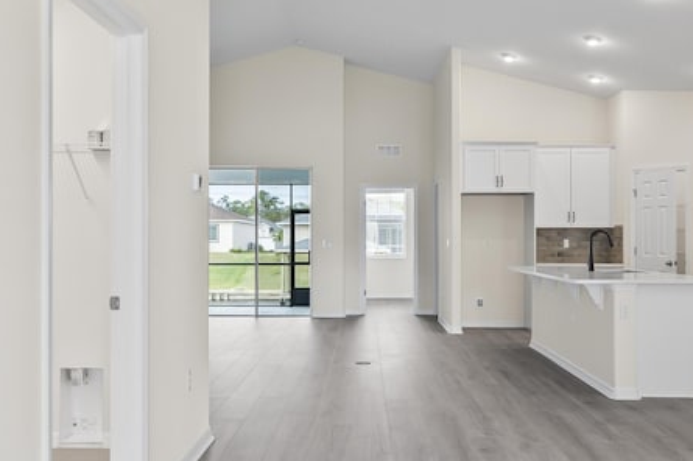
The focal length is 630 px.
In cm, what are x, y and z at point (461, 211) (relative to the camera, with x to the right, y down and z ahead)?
(164, -27, 899)

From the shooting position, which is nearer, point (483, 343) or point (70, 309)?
point (70, 309)

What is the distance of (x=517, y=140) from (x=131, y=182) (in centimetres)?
681

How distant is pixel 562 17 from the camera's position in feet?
20.9

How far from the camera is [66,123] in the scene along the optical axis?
12.2ft

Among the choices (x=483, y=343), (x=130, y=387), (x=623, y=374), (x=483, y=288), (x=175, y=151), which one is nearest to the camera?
(x=130, y=387)

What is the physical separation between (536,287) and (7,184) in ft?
19.7

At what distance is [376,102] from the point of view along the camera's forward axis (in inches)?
412

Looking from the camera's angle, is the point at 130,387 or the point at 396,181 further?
the point at 396,181

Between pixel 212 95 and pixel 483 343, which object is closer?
pixel 483 343

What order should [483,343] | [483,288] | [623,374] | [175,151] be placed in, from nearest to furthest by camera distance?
[175,151] < [623,374] < [483,343] < [483,288]

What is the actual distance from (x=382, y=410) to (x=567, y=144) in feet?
18.1

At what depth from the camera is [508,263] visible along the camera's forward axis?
900 centimetres

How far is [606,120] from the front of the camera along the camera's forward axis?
8756 millimetres

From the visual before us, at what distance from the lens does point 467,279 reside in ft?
29.8

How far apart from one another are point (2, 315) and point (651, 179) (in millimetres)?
7842

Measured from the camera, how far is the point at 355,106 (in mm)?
10453

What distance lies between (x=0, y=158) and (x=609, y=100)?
8.53 metres

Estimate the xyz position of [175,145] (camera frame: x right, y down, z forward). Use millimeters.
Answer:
(-854, -421, 3190)

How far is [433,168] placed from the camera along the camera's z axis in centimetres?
1032

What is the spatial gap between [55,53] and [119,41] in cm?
121

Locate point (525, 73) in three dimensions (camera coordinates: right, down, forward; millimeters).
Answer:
(2419, -2107, 8576)

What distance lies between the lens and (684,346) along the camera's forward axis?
4.74 meters
